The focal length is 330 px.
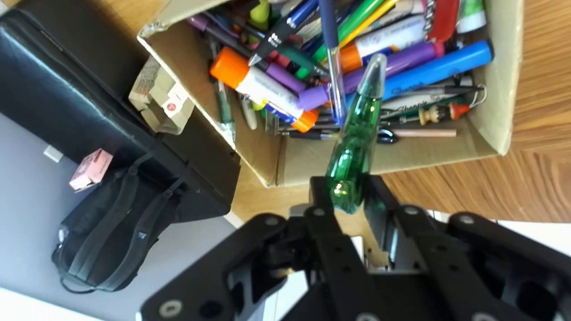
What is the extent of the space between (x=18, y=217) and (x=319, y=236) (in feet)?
5.50

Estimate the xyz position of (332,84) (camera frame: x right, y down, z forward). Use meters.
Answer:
(0.035, -0.063, 0.262)

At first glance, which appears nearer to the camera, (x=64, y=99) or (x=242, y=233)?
(x=242, y=233)

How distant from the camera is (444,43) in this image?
0.846ft

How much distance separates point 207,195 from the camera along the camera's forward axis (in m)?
1.65

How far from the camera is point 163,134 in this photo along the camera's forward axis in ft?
4.75

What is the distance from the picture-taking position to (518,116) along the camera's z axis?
37.6cm

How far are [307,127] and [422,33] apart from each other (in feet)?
0.39

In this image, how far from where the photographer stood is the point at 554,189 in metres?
0.47

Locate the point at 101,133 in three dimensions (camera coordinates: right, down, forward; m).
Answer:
(-0.753, -0.119, 1.320)

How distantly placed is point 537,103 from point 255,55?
0.31m

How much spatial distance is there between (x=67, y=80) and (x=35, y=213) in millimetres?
655

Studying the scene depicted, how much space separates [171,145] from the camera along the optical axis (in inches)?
58.19

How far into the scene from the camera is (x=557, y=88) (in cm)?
34.0

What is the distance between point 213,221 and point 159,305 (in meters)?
2.45

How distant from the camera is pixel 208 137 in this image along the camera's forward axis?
5.635 feet

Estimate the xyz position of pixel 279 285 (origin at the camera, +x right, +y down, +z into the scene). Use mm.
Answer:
(-3, 46, 122)

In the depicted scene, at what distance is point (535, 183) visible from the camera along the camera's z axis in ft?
1.54

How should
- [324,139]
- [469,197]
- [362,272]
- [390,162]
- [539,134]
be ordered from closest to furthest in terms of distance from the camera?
1. [362,272]
2. [390,162]
3. [324,139]
4. [539,134]
5. [469,197]

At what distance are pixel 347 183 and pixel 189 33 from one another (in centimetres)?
19.2

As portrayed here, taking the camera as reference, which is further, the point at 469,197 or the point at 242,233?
the point at 469,197

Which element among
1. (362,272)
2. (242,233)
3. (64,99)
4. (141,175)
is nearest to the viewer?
(362,272)

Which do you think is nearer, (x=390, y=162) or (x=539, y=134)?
(x=390, y=162)
